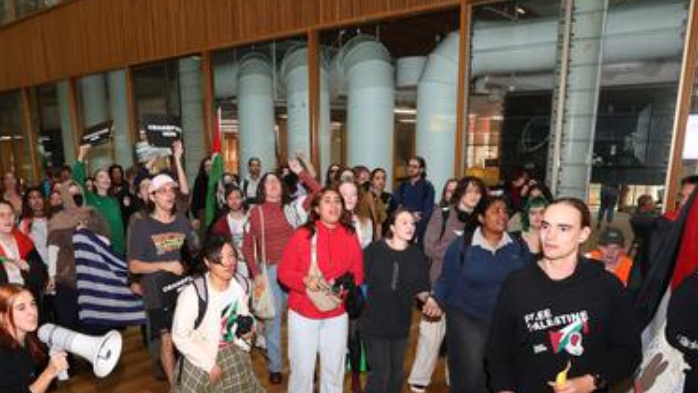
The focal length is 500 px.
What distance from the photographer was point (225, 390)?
2778 millimetres

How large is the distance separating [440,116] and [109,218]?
4.34 m

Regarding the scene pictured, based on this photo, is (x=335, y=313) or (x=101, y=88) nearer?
(x=335, y=313)

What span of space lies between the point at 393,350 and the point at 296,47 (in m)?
5.69

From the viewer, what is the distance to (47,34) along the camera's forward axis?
10.9 metres

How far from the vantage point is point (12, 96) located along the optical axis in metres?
12.3

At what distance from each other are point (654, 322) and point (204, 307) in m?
2.67

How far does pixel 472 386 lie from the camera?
3.51 m

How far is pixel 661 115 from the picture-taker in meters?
5.54

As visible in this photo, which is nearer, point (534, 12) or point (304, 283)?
point (304, 283)

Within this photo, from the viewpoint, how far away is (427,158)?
7000 millimetres

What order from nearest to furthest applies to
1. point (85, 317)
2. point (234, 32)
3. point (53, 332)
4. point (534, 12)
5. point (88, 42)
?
point (53, 332) → point (85, 317) → point (534, 12) → point (234, 32) → point (88, 42)

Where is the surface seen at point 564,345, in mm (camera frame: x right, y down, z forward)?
(894, 638, 2167)

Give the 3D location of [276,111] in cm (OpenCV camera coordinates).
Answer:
(-126, -139, 829)

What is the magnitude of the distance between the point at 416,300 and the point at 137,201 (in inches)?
159

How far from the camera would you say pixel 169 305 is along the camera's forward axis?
3737 mm

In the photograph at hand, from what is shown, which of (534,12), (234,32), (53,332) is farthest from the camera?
(234,32)

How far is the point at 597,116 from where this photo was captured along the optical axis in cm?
584

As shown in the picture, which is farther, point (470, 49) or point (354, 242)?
point (470, 49)

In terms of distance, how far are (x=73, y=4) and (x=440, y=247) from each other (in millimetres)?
9907

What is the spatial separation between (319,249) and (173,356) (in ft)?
5.49

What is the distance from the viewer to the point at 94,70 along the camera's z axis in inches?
400

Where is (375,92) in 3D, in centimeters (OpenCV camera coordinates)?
(33, -148, 740)
